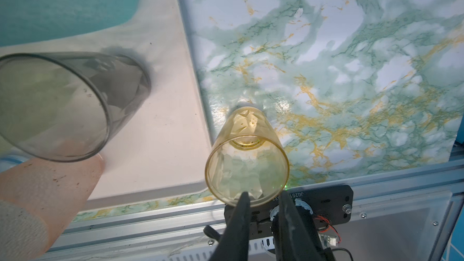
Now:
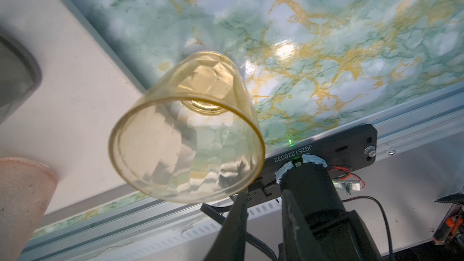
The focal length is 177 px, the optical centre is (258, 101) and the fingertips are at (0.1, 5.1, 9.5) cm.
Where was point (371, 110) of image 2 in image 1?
[350, 174]
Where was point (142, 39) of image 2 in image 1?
[217, 91]
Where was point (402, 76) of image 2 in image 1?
[372, 154]
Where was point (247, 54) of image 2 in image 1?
[276, 115]
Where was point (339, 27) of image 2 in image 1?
[335, 113]
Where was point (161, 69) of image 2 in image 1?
[221, 111]
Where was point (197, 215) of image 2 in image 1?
[190, 239]
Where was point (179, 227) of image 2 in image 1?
[168, 249]
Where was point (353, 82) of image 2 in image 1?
[340, 150]
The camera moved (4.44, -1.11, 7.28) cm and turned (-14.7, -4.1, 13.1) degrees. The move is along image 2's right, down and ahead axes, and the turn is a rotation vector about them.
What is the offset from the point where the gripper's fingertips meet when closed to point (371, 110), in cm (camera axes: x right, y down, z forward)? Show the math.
Match in image 1: (350, 174)
Lens distortion: small
Corrected for the turn = (350, 174) rotated by (14.7, 4.1, -13.1) degrees = (370, 104)
Disparity in y = 104 - 110 = -6 px, too small to triangulate
Depth ~ 19.9 cm
Right of the camera = (x - centre x) * depth / focal length = (371 - 258) * 19.9 / 177 = 12.7 cm
Down from the camera = (y - centre y) * depth / focal length = (110 - 101) * 19.9 / 177 = 1.0 cm
Offset = (right, down, depth) - fingertips = (12.7, 1.0, 19.9) - (0.1, 5.1, 9.5) = (12.6, -4.1, 10.4) cm
If I closed now, would that point be between the fingertips? no
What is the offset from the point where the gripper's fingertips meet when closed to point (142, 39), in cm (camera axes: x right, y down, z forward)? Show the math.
Match in image 1: (217, 91)
Lens distortion: small
Corrected for the turn = (217, 91) rotated by (14.7, 4.1, -13.1) degrees = (222, 53)
Disparity in x = 222 - 142 = 80 px
Pixels from centre = 222 - 258 = -36 px
Depth = (focal length * move right - pixels from centre * move ahead) / disparity = (177 * 4.44 - (-36) * 7.28) / 80 = (785.88 - (-262.08)) / 80 = 1047.96 / 80 = 13.1 cm
Right of the camera ~ -8.7 cm
Down from the camera ~ -4.3 cm
Offset = (right, down, depth) - fingertips = (-8.7, -4.3, 13.1) - (0.1, 5.1, 9.5) = (-8.8, -9.4, 3.6) cm
If I closed now, would that point be between the fingertips? no
